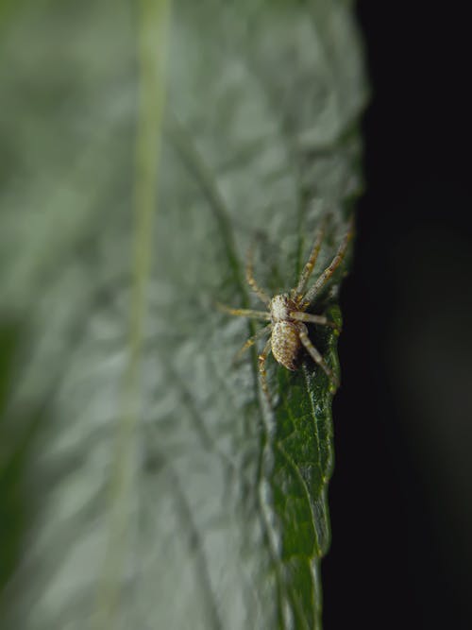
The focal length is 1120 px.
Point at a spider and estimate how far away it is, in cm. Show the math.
Pixel: (292, 313)
Edges: (263, 390), (350, 222)
Size in the image = √((350 - 263)² + (390 - 222)²) = 189 px
True size ≈ 1.4 cm
Depth = focal length × true size / size in the image = 1120 × 1.4 / 189 = 8.3 cm
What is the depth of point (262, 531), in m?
0.069
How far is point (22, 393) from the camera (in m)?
0.067
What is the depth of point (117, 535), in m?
0.068
